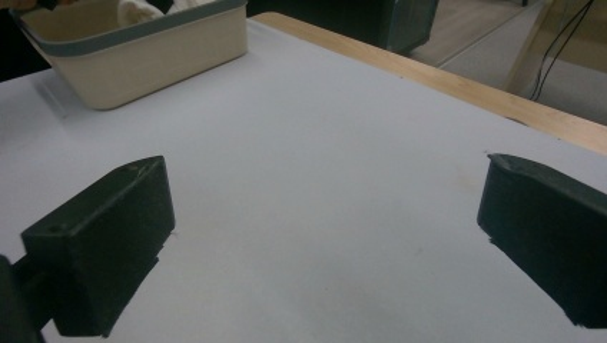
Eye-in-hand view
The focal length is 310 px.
The segment joining the bin at (143, 43) and the point at (591, 46) has a length of 58.7 inches.
Of the two, the point at (116, 15) and the point at (447, 309), the farther is the point at (116, 15).
The bin at (143, 43) has a depth from the camera of 14.6 inches.
The distance from the camera to the point at (305, 113) exceeds that to the point at (130, 173) by 12.3 inches.
The Euclidean distance from the point at (447, 309) to the point at (130, 173) measures 8.7 inches.
The point at (245, 156) sits 13.1 inches from the camera.
From where the picture was taken, the point at (380, 150) is about 13.2 inches away.
The distance between the lens and the point at (591, 46) is 44.6 inches.
